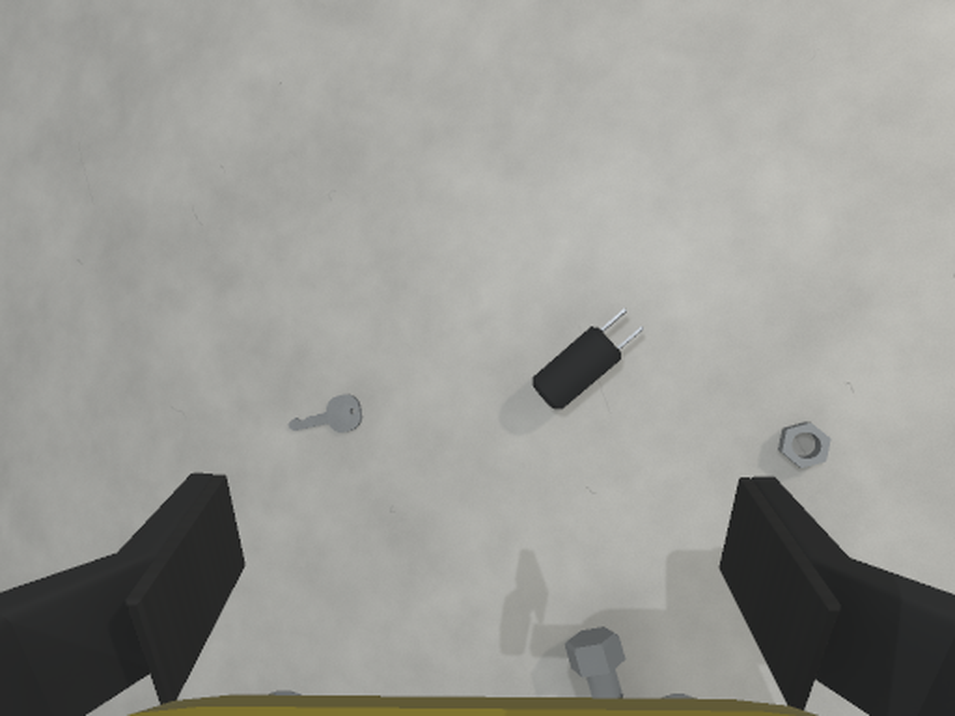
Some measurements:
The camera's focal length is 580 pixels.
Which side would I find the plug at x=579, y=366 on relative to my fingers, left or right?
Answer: Right
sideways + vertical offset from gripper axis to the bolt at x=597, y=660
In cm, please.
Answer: 5.7cm to the right, 18.3cm down
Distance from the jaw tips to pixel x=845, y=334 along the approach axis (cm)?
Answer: ~18.1cm
